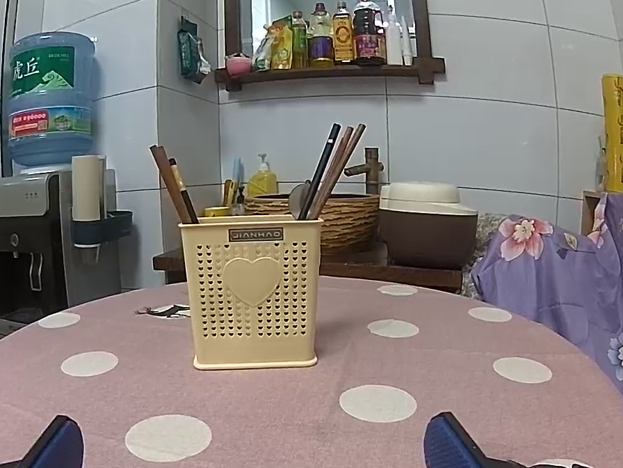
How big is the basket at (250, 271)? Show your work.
Physical size ≈ 15.7 cm
Edge pixels: (250, 220), (255, 367)
Size in pixels = √((255 − 250)² + (367 − 220)²) = 147 px
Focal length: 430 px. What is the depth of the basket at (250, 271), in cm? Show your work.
Distance = focal length × physical size ÷ size in pixels = 430 × 15.7 ÷ 147 = 45.9 cm
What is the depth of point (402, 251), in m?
0.921
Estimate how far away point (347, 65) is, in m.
1.190
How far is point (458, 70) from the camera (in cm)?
113.9
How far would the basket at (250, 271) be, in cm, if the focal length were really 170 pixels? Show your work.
Distance = focal length × physical size ÷ size in pixels = 170 × 15.7 ÷ 147 = 18.2 cm
